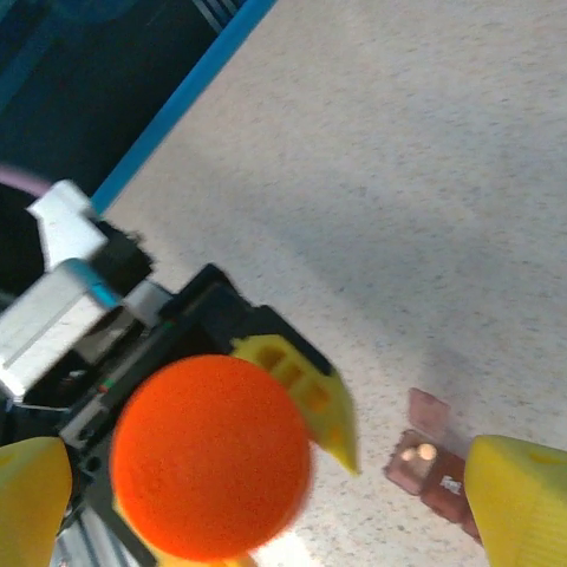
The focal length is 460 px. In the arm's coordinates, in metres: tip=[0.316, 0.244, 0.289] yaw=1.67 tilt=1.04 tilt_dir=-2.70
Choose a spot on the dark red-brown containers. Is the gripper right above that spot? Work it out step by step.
Dark red-brown containers: at (432, 463)
Going straight down, the gripper lands at: (313, 471)
Gap right in the image ≈ -0.018 m (as if seen from straight overhead; perspective puts the point's pixel right of the landing spot)
Gap up in the image ≈ 0.029 m
Image right, in the arm's axes = (cos(yaw), sin(yaw)) = (cos(1.67), sin(1.67)) = (-0.099, 0.995)
Image up, in the arm's axes = (-sin(yaw), cos(yaw)) = (-0.995, -0.099)
Move = gap right * image right + gap up * image up = -0.018 * (-0.099, 0.995) + 0.029 * (-0.995, -0.099) = (-0.027, -0.021) m
New position = tip + move = (0.316, 0.244) + (-0.027, -0.021) = (0.289, 0.223) m
Length of the move = sqrt((-0.027)^2 + (-0.021)^2) = 0.034 m
Lined up (within 0.02 m)? 0.034 >= 0.02, so no
